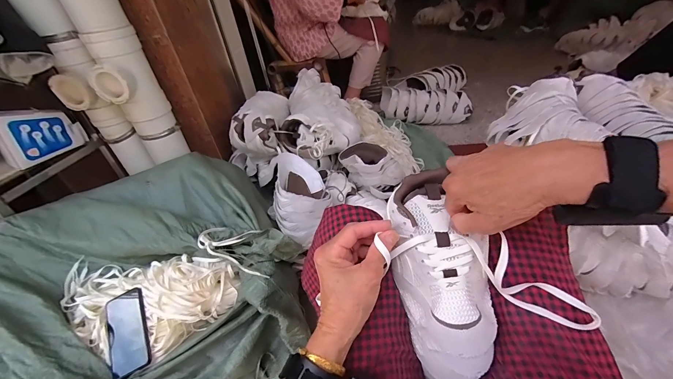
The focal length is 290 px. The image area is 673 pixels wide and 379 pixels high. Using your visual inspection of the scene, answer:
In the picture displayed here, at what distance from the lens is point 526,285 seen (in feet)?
1.079

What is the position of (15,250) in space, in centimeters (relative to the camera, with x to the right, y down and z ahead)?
(-72.9, 13.7, 65.4)

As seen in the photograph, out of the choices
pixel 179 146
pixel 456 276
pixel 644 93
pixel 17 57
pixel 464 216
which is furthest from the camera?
pixel 644 93

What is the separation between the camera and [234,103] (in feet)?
3.578

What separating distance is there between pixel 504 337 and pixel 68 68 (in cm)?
103.6

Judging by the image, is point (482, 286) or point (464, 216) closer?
point (464, 216)

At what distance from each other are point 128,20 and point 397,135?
0.952 meters

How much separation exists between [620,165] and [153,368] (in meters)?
0.740

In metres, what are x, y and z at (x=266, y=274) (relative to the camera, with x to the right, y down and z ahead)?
(-0.151, 0.182, 0.621)

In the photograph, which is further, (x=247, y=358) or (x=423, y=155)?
(x=423, y=155)

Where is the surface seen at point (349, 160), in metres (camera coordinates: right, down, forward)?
(0.039, -0.085, 0.839)

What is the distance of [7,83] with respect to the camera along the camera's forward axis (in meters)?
0.689

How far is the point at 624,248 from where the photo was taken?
1.933 feet

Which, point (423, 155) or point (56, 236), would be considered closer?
point (56, 236)

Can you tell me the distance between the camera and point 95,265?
702 mm

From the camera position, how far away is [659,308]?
2.216ft

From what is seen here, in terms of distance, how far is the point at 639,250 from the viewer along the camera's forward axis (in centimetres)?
57.8

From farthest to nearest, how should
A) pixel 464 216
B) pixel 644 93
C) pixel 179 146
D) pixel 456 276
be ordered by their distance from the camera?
pixel 644 93, pixel 179 146, pixel 456 276, pixel 464 216

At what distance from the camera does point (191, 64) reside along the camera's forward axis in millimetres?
875

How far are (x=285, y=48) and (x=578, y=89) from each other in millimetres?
1091

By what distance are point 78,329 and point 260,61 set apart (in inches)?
47.52

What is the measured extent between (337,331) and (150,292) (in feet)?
1.697

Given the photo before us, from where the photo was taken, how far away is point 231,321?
620mm
